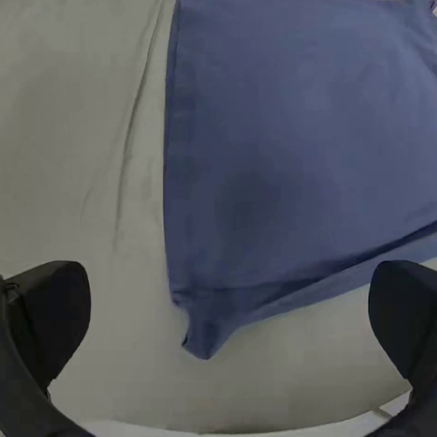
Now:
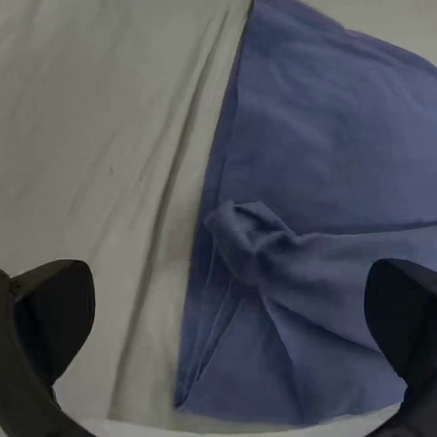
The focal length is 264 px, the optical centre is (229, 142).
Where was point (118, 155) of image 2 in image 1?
[129, 37]
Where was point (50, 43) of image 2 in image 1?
[82, 10]
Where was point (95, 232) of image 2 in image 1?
[121, 63]
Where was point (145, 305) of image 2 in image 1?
[148, 84]
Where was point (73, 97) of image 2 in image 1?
[102, 25]
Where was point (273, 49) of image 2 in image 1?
out of view
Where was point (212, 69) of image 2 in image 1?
[168, 5]
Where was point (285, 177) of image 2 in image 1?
[210, 34]
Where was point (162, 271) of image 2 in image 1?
[155, 70]
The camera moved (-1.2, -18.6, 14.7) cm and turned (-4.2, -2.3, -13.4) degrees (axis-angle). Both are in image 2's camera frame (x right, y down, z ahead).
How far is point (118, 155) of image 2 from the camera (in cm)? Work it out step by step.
In image 1: (129, 37)
Lens distortion: too large to triangulate
Estimated depth ≈ 14.8 cm
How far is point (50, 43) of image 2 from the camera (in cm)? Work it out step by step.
In image 1: (82, 10)
Lens distortion: too large to triangulate
Estimated depth ≈ 16.8 cm
